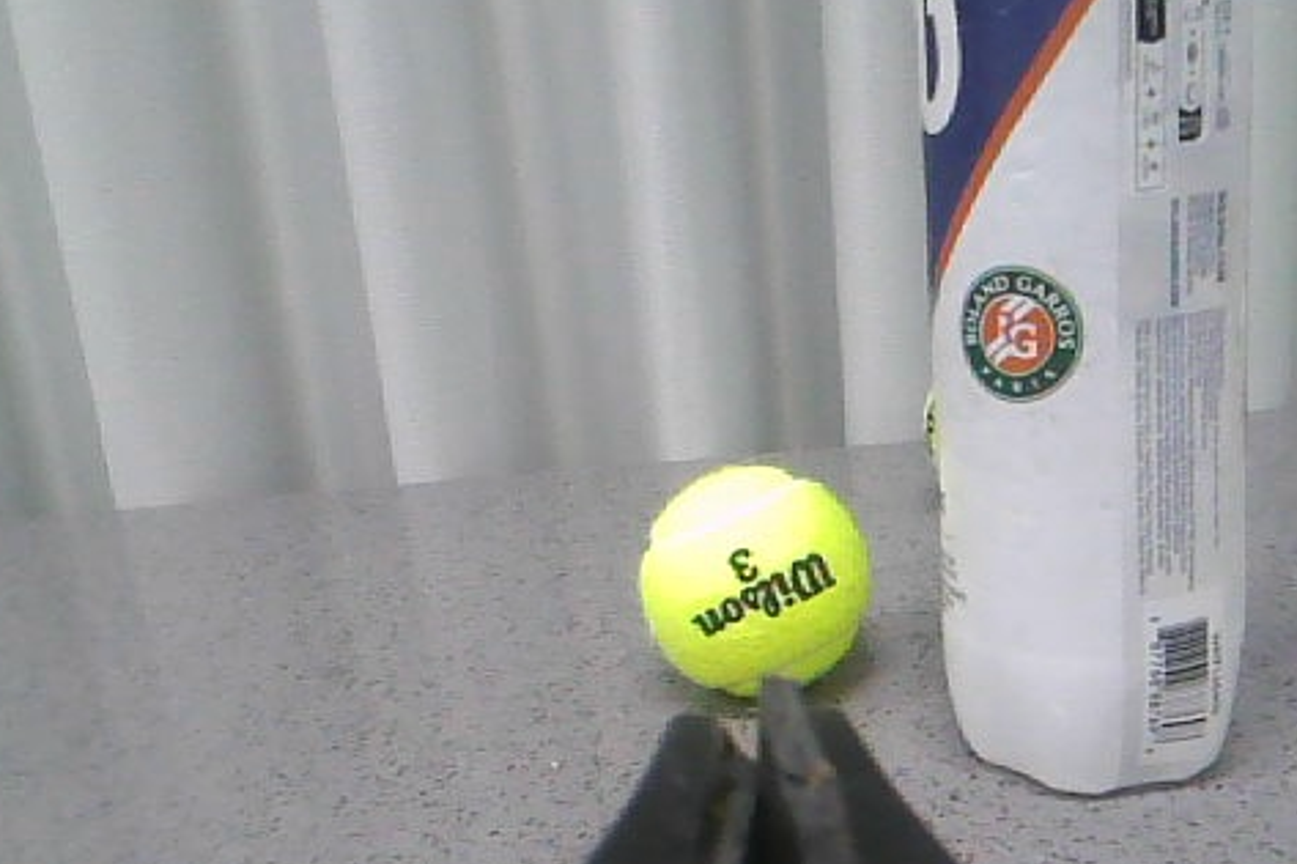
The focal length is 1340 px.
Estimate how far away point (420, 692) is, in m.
0.428
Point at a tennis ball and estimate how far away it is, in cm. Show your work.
Pixel: (758, 555)
Endpoints: (648, 545), (861, 616)
Apparent span = sqrt((861 - 648)^2 + (616 - 545)^2) = 225 px
Actual span ≈ 6.4 cm
Distance = focal length * actual span / apparent span = 1340 * 6.4 / 225 = 38.1 cm
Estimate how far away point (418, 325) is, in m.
0.655
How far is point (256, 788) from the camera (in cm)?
37.6
